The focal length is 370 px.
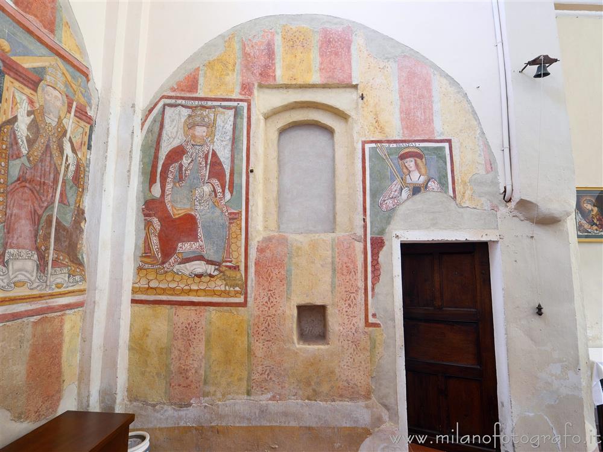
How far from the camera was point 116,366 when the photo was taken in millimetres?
3551

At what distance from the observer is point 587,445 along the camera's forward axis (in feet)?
11.1

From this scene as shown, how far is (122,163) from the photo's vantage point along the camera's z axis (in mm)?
3785

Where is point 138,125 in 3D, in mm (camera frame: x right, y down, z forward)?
(-1749, -1077, 3947)

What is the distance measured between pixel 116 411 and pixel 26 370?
3.77 feet

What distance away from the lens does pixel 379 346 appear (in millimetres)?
3621

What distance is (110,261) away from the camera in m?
3.65

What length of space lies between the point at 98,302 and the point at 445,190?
356 cm

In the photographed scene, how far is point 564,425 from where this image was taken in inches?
133

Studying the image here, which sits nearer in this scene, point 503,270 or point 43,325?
point 43,325

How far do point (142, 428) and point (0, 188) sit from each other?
2.55 m

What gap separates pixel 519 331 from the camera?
3525 mm

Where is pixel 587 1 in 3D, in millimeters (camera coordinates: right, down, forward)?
(4020, -3156, 5172)

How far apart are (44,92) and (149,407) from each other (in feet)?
9.72

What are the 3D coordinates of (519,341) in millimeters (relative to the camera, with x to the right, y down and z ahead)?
(2079, 1102, 3512)

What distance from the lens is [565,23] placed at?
5312mm

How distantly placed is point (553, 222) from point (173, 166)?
387 centimetres

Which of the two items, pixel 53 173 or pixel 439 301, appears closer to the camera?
pixel 53 173

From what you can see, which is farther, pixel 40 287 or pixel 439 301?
pixel 439 301

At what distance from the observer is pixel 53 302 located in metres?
2.92

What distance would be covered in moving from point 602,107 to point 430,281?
3.77 meters
